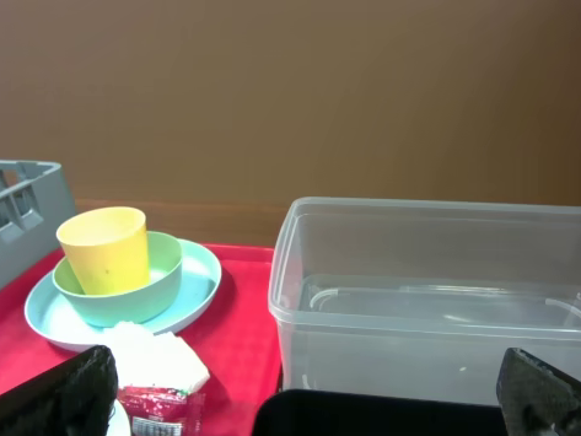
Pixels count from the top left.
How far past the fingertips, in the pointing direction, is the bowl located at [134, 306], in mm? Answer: 212 mm
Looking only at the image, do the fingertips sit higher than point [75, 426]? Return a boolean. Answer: true
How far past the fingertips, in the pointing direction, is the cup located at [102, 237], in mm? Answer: 242 mm
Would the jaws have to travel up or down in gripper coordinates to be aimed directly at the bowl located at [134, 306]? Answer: down
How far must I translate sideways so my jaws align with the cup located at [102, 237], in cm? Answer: left: 18.4 cm
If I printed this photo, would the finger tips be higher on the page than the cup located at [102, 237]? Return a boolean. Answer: false
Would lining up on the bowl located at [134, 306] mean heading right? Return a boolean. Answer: false
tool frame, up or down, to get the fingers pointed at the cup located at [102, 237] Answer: down
